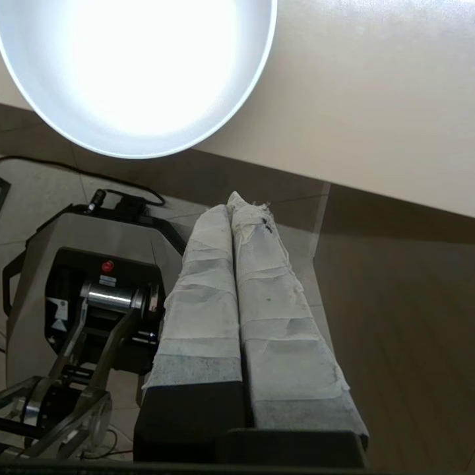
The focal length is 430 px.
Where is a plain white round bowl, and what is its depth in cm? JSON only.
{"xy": [136, 70], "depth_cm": 21.0}
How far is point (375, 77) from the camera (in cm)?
21.3
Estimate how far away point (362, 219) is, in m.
0.757
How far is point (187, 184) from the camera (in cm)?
122.2
